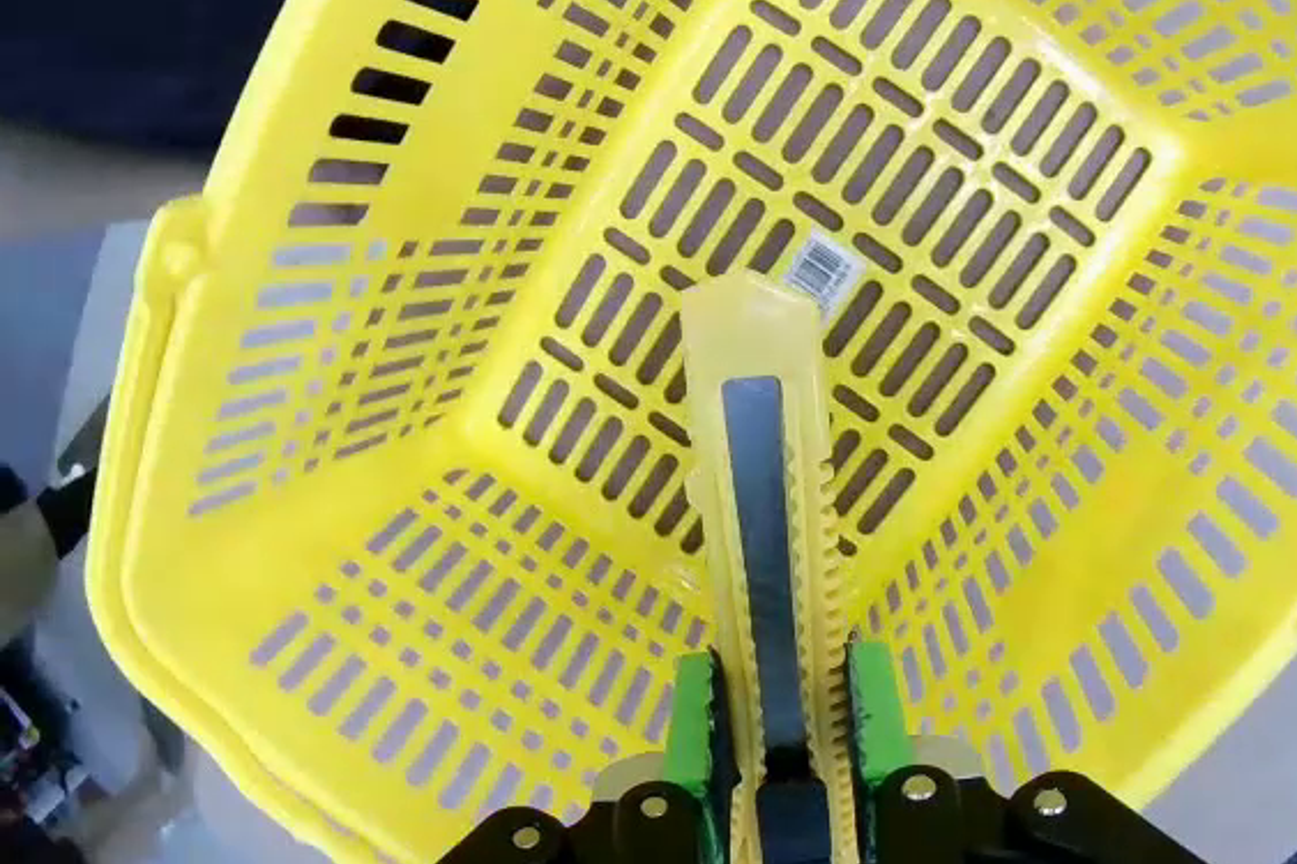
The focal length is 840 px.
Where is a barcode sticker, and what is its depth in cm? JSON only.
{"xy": [825, 268], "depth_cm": 31.3}
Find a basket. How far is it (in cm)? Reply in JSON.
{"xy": [1102, 162], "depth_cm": 29.0}
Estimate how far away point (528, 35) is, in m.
0.21
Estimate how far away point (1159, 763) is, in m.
0.16
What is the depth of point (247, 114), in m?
0.15
